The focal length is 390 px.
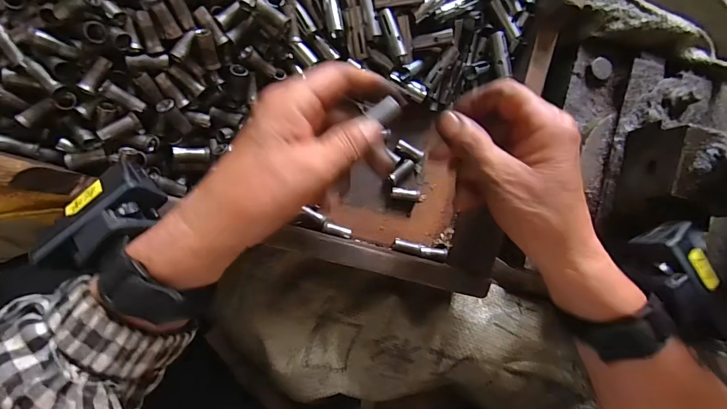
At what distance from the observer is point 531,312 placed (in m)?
0.352

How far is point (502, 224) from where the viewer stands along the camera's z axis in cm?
24.0

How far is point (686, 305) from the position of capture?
22.9cm

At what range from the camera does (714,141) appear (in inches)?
10.28

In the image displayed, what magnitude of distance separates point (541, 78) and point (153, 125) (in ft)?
0.963

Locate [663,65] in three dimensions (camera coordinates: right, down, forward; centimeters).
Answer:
(25.3, -11.7, 32.6)

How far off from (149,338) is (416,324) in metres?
0.217

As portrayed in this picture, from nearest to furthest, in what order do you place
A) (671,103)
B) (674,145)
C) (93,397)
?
1. (93,397)
2. (674,145)
3. (671,103)

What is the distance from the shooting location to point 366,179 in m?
0.345

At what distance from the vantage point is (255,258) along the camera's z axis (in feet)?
1.079

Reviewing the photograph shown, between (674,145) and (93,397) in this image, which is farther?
(674,145)

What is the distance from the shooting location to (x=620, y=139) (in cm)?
32.0

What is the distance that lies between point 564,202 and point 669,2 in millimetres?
265

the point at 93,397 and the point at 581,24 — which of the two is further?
the point at 581,24

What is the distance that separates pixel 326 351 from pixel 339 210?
4.75 inches

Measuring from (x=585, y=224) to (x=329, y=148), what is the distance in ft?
0.511

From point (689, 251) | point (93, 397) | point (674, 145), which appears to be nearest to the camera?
point (93, 397)

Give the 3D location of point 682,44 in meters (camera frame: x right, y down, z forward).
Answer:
(0.268, -0.135, 0.324)

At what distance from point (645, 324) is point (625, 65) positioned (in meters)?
0.226

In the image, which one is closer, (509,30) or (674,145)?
(674,145)

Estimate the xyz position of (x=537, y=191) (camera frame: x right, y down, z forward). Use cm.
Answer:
(9.9, -0.7, 22.1)

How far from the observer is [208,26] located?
0.255m

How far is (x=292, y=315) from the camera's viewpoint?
0.331 metres
